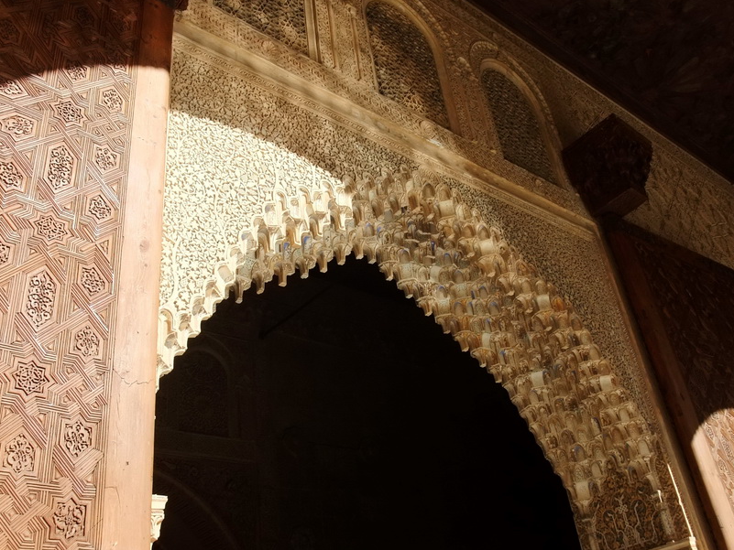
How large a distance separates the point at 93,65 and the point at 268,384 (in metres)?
3.81

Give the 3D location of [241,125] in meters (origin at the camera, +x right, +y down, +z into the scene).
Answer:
(-0.45, -0.53, 2.88)

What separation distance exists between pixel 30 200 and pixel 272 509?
3.82 meters

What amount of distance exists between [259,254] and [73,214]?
0.81 meters

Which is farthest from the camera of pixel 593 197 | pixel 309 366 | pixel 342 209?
pixel 309 366

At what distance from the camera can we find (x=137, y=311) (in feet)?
6.85

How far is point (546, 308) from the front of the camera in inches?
152

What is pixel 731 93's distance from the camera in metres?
5.65

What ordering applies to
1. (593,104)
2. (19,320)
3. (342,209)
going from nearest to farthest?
(19,320) < (342,209) < (593,104)

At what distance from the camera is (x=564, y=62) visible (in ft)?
17.3

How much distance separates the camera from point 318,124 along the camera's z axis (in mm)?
3220

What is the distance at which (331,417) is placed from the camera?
20.3 feet

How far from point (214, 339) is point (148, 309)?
368 centimetres

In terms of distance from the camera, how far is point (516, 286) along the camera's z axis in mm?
3803

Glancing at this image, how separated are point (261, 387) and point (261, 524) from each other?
98 centimetres

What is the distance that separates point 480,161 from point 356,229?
880mm

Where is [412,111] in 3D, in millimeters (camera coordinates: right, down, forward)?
(213, -764, 3768)

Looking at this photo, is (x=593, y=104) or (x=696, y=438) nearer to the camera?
(x=696, y=438)

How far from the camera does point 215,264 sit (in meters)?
2.48

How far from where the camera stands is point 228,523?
512cm

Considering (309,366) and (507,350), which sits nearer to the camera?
(507,350)

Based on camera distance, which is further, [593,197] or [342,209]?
[593,197]

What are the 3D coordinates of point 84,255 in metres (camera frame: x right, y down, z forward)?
(-0.71, -0.05, 2.05)
